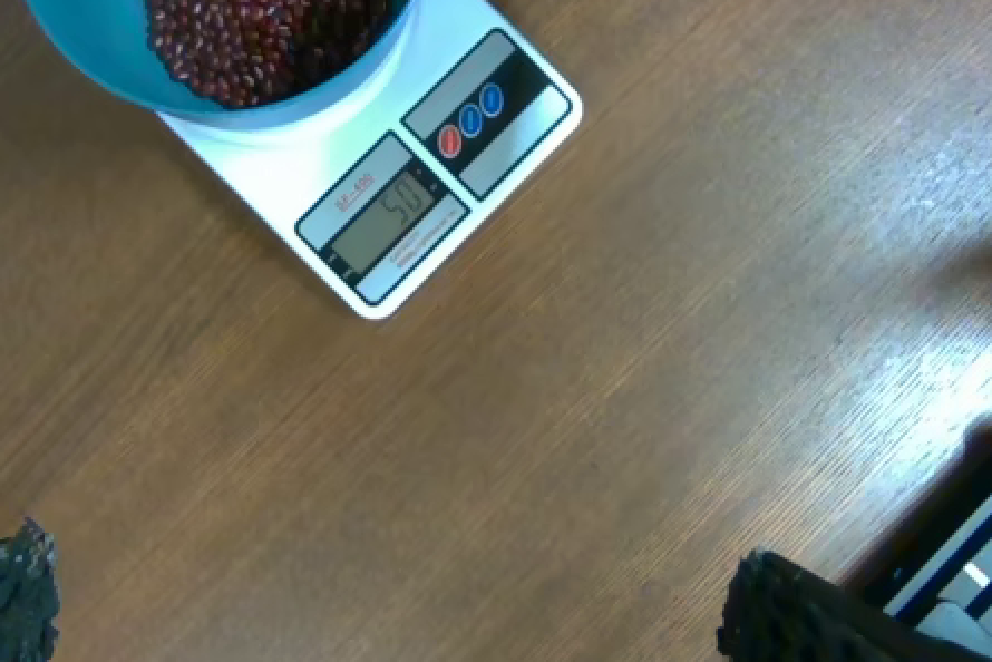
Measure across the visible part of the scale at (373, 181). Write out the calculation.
Actual size ≈ 15.2 cm
Edge pixels: (268, 222), (487, 3)
Size in the image = √((487 - 268)² + (222 - 3)²) = 310 px
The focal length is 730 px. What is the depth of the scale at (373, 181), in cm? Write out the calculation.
Distance from the camera = focal length × actual size / size in the image = 730 × 15.2 / 310 = 35.8 cm
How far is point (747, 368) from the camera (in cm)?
35.9
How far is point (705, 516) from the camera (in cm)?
35.4
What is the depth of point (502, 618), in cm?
35.2
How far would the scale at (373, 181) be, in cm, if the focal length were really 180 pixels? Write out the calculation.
Distance from the camera = focal length × actual size / size in the image = 180 × 15.2 / 310 = 8.8 cm
